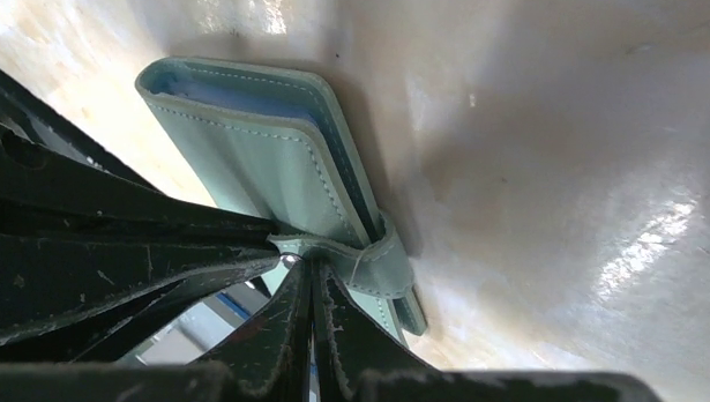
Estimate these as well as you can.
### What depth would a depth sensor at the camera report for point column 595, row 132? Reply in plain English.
Its depth is about 80 mm.

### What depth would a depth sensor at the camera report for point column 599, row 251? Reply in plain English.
Its depth is about 97 mm.

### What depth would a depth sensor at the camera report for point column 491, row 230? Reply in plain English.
Its depth is about 114 mm.

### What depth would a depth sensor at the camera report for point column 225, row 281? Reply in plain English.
Its depth is about 146 mm.

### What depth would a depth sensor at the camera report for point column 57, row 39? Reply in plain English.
Its depth is about 207 mm.

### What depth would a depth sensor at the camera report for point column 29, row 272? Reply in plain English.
Its depth is about 83 mm.

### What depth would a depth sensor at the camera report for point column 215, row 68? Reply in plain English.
The depth is 130 mm.

